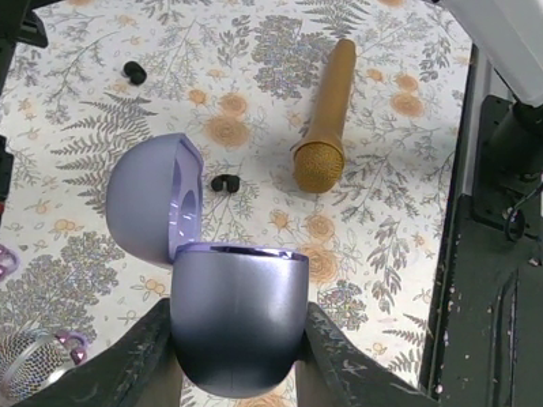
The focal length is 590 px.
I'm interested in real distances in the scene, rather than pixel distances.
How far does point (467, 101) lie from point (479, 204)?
0.18 m

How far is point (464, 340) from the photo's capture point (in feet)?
1.65

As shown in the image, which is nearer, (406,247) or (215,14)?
(406,247)

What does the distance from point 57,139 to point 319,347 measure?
0.50m

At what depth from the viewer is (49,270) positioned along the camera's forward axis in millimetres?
464

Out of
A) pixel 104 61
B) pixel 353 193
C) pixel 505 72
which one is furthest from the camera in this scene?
pixel 104 61

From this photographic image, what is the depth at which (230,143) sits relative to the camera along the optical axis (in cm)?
59.4

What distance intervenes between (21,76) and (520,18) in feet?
1.51

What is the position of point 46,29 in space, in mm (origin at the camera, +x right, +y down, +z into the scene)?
(-248, -192, 645)

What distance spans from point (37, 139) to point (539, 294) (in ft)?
1.61

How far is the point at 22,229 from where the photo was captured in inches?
19.00

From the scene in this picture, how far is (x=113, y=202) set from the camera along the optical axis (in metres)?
0.11

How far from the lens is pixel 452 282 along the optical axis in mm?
539

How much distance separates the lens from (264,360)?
10.8 centimetres

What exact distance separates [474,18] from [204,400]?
1.097 ft

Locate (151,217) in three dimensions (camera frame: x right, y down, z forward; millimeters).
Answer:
(-23, 3, 110)

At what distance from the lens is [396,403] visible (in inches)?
3.20

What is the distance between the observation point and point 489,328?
515 mm

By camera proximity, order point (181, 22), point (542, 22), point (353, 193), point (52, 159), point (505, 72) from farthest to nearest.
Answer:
point (181, 22) → point (353, 193) → point (52, 159) → point (505, 72) → point (542, 22)

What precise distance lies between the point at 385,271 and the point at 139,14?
0.42 metres

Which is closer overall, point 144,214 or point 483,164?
point 144,214

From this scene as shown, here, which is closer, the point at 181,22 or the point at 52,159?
the point at 52,159

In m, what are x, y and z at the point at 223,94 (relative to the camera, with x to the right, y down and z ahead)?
(-0.052, -0.116, 0.636)
